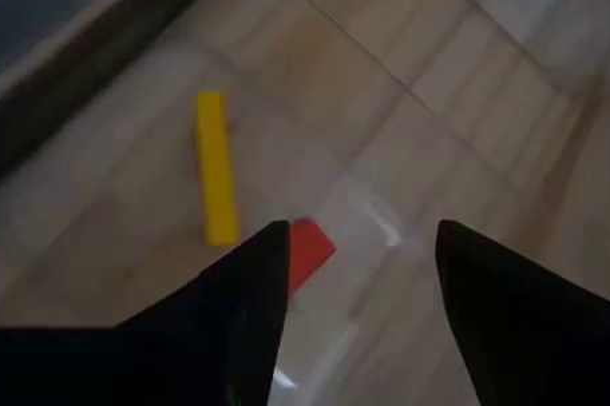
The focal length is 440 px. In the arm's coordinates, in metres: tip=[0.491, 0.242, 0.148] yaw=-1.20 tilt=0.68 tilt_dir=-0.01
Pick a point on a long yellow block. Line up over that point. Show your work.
Long yellow block: at (213, 166)
Where the gripper would land: (278, 269)
Offset right in the picture ≈ -0.039 m
Offset up in the picture ≈ 0.047 m
Picture right, in the arm's axes = (cos(yaw), sin(yaw)) = (cos(-1.20), sin(-1.20)) = (0.362, -0.932)
Picture up, in the arm's axes = (-sin(yaw), cos(yaw)) = (0.932, 0.362)
Move = offset right * picture right + offset up * picture up = -0.039 * (0.362, -0.932) + 0.047 * (0.932, 0.362) = (0.030, 0.053) m
New position = tip + move = (0.491, 0.242) + (0.030, 0.053) = (0.521, 0.295) m
Length of the move = sqrt(0.030^2 + 0.053^2) = 0.061 m
Already lined up (within 0.02 m)? 0.061 >= 0.02, so no
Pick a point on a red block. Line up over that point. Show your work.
Red block: at (308, 253)
Where the gripper would land: (278, 269)
Offset right in the picture ≈ 0.011 m
Offset up in the picture ≈ 0.007 m
Picture right, in the arm's axes = (cos(yaw), sin(yaw)) = (cos(-1.20), sin(-1.20)) = (0.362, -0.932)
Picture up, in the arm's axes = (-sin(yaw), cos(yaw)) = (0.932, 0.362)
Move = offset right * picture right + offset up * picture up = 0.011 * (0.362, -0.932) + 0.007 * (0.932, 0.362) = (0.011, -0.008) m
New position = tip + move = (0.491, 0.242) + (0.011, -0.008) = (0.502, 0.234) m
Length of the move = sqrt(0.011^2 + (-0.008)^2) = 0.014 m
Already lined up (within 0.02 m)? 0.014 < 0.02, so yes
